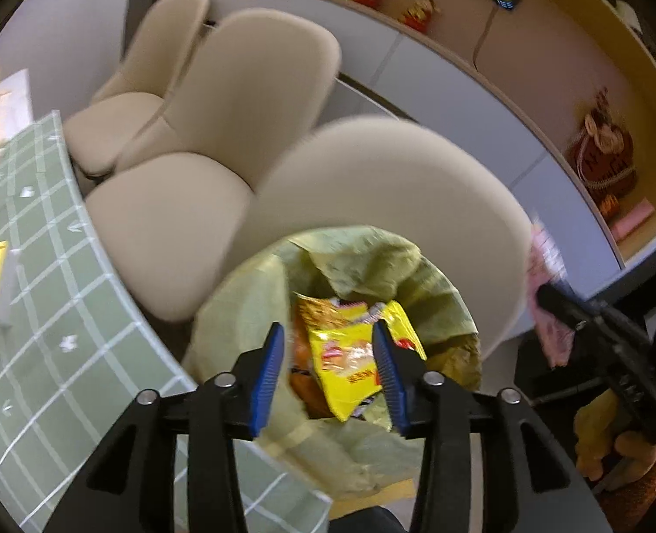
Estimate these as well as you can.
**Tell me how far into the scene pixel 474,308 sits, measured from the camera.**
about 306 mm

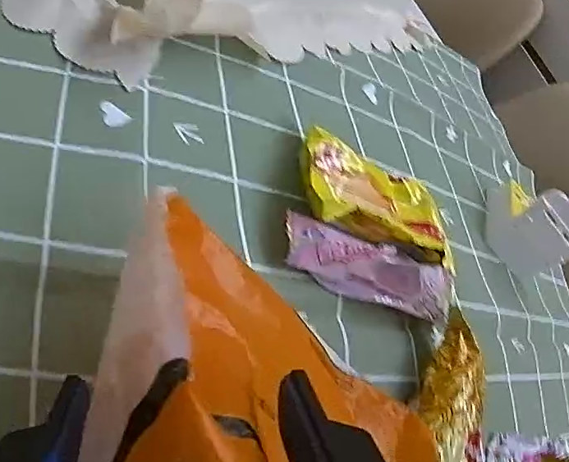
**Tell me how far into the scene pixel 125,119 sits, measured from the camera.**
about 217 mm

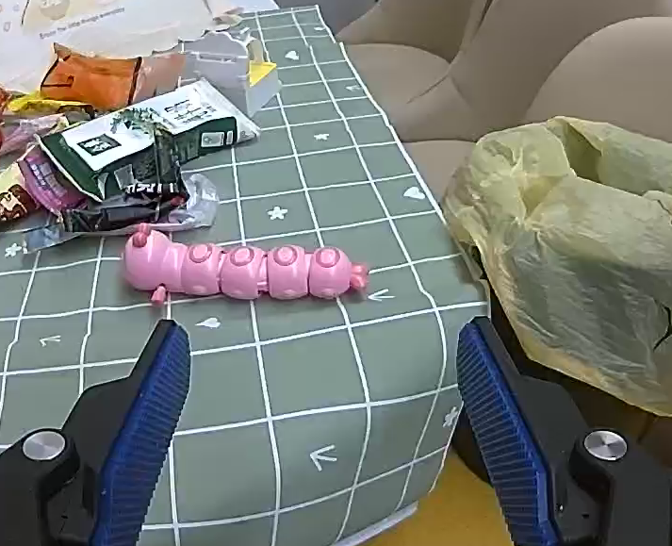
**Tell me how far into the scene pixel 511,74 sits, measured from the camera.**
about 1000 mm

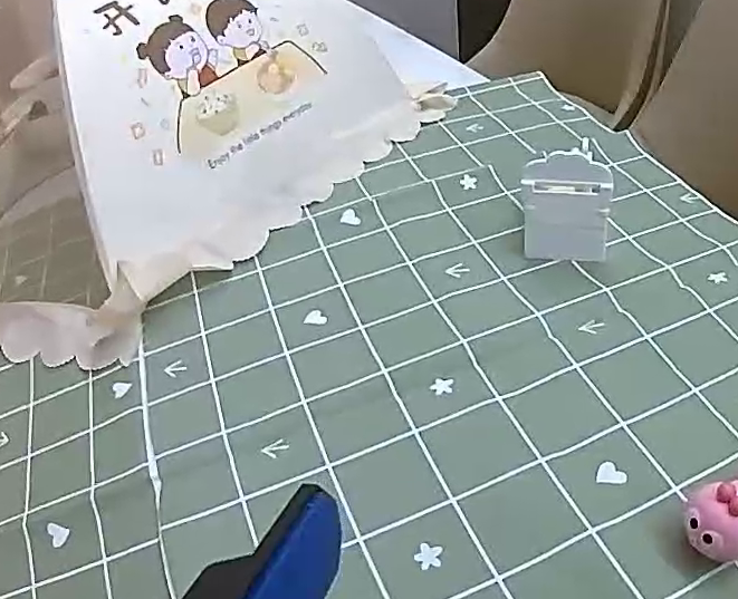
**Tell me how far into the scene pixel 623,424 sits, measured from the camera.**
about 340 mm

